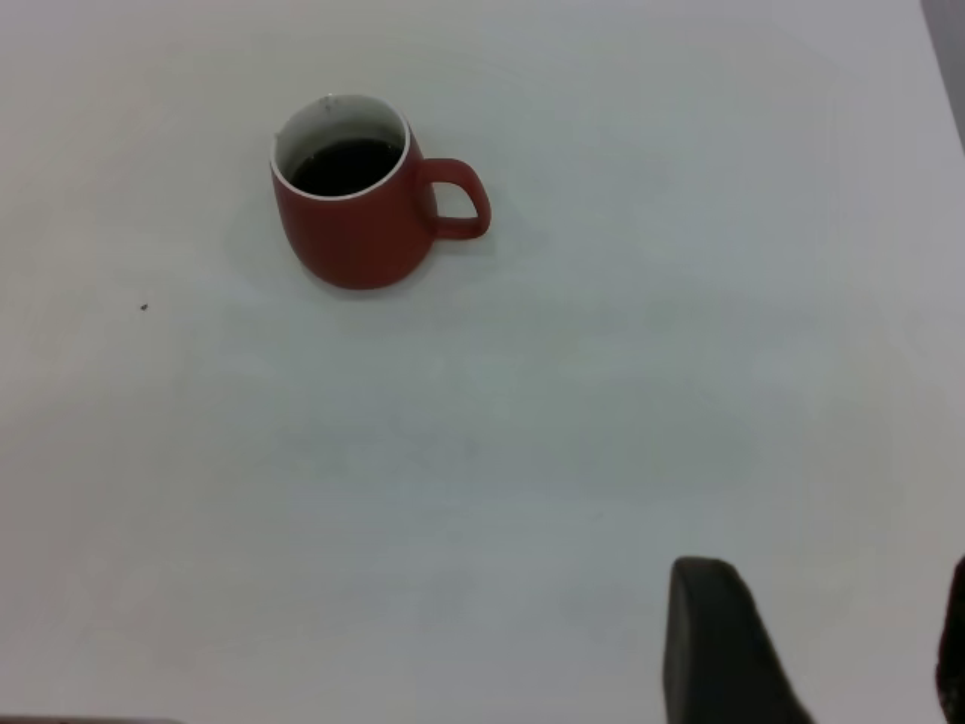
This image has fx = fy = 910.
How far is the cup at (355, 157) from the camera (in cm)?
54.5
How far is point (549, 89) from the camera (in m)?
0.65
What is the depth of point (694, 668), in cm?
9.7
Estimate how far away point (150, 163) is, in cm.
62.6
